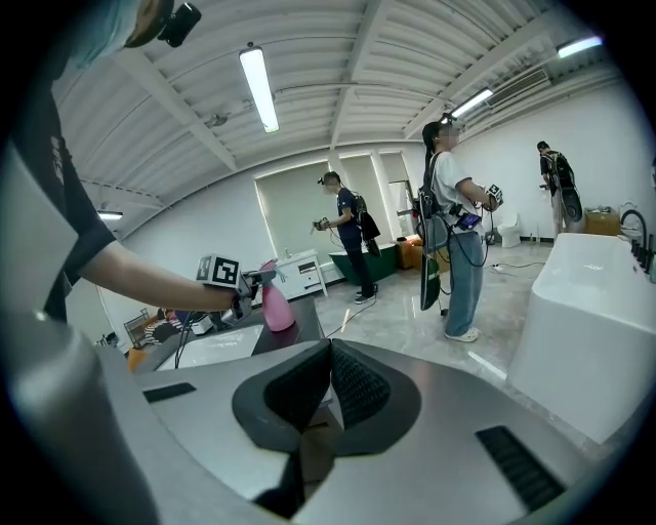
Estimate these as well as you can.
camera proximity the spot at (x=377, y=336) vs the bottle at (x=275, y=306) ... The bottle at (x=275, y=306).
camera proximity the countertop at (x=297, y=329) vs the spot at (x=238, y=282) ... The spot at (x=238, y=282).
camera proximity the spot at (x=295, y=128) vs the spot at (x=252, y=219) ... The spot at (x=295, y=128).
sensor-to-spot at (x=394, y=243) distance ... 2.83 m.
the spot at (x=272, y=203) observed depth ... 2.96 m.
